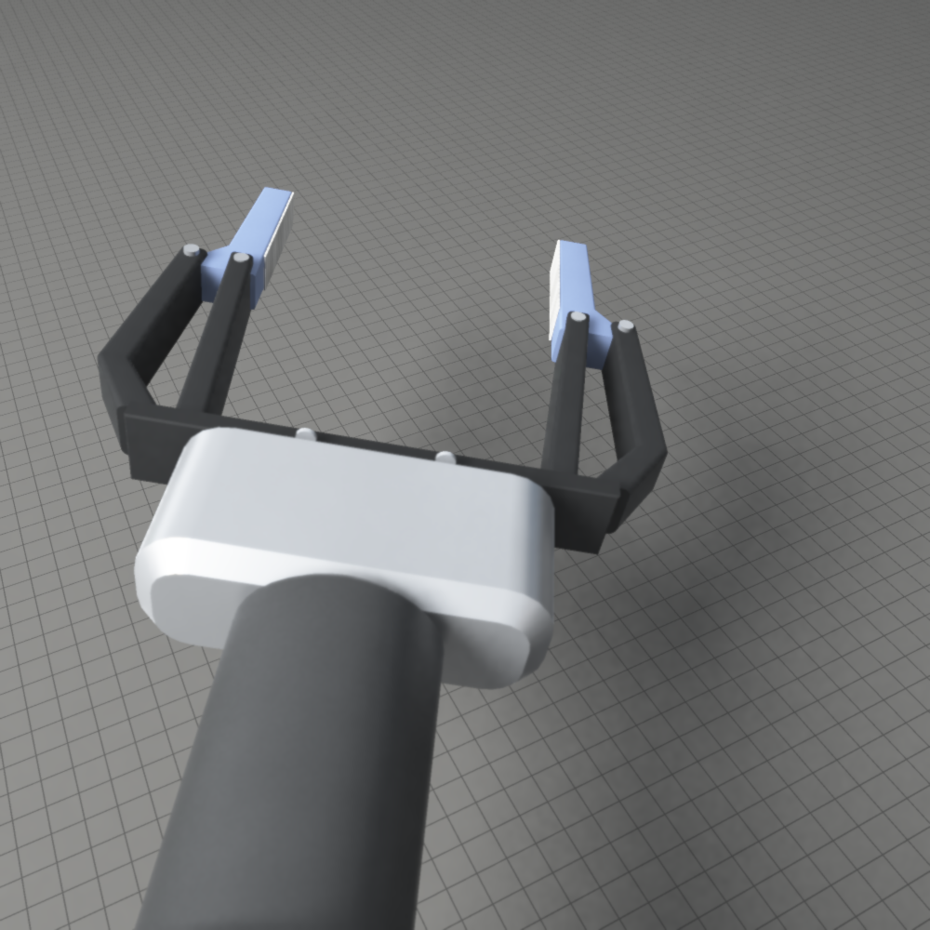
In the comparison between pixel (891,371) and pixel (104,386), the closer to the camera is pixel (104,386).
In the comparison between pixel (213,892) and pixel (456,677), the closer to the camera is pixel (213,892).
In the comparison between pixel (246,878) and pixel (757,73), the closer to the camera is pixel (246,878).
The distance between the lens and pixel (259,405) is 420 millimeters.
Measured point to point, pixel (259,405) and pixel (246,878) are 296 millimeters apart.
